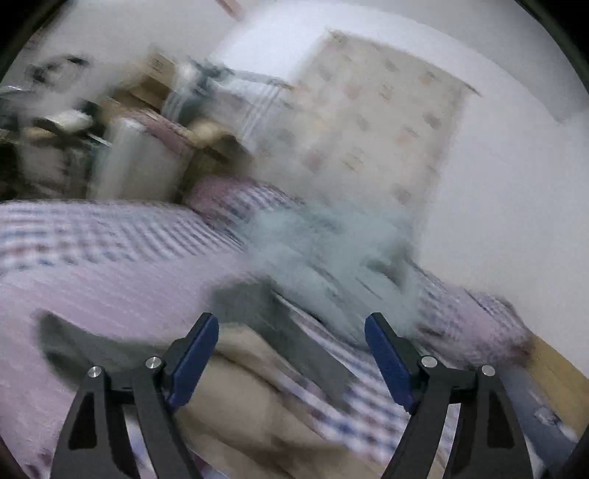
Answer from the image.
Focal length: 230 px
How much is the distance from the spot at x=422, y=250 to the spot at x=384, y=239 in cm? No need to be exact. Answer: 78
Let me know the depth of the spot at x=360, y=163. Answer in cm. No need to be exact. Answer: 122
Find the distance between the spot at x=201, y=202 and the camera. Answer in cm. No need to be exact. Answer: 85
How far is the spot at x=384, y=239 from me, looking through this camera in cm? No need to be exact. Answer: 56
